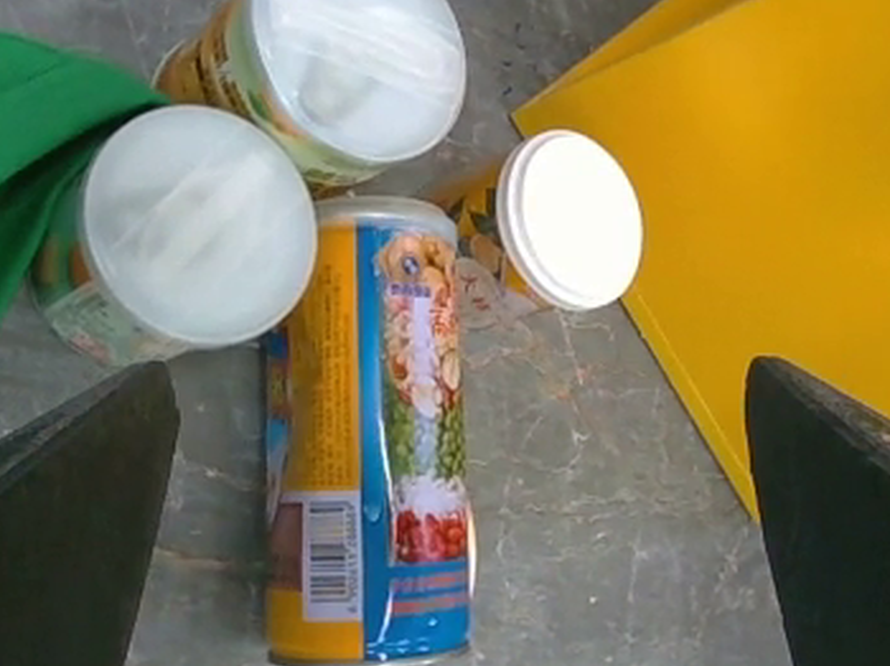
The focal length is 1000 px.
**With the camera's leftward direction counted as positive, is the sideways correction the gripper needs to line up with the pale lid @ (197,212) positive or negative?**
Positive.

**Gripper shoves the pale lid sideways, camera view: which way does it go, left or right?**
Left.

